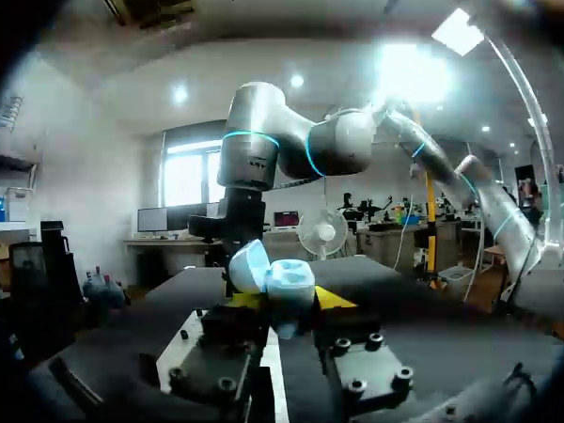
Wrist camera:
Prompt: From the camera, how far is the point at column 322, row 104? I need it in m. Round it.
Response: 2.7

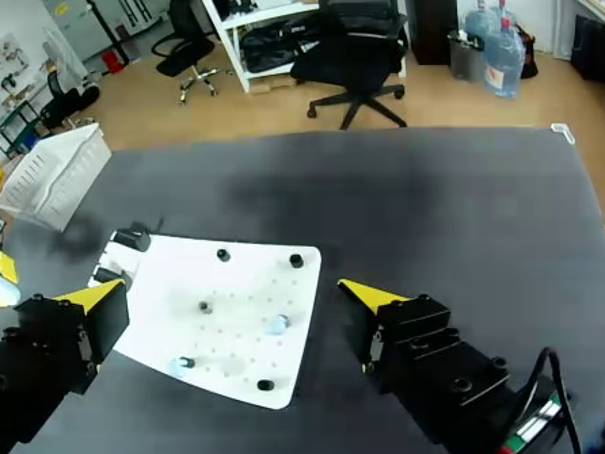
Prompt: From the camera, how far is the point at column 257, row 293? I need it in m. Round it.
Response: 0.3

